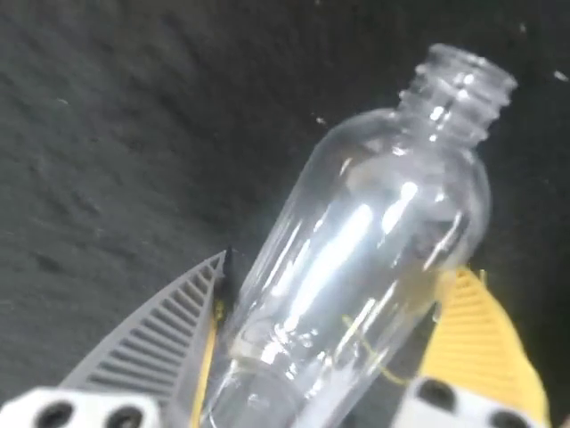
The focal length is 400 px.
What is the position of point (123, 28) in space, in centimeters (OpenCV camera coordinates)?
(-4.6, -5.5, 12.4)

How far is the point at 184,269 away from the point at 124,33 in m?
0.079

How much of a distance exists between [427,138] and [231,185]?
61 millimetres

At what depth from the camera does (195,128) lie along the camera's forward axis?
0.419 ft

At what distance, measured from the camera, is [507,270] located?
0.400 feet

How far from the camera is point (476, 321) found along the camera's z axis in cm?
9.9

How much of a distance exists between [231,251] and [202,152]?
35 mm

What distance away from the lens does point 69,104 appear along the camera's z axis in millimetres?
135

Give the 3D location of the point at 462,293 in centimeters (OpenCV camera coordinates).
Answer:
(5.0, 2.3, 10.9)

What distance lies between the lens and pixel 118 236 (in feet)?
0.479

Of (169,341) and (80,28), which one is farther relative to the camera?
(80,28)

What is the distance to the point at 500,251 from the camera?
12.0 centimetres

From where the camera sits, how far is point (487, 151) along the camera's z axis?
0.368 feet

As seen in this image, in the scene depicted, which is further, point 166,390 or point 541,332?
point 541,332

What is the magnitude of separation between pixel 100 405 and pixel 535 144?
0.393ft

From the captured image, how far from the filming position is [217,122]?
12.6 cm

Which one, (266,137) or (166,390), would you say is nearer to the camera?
(166,390)
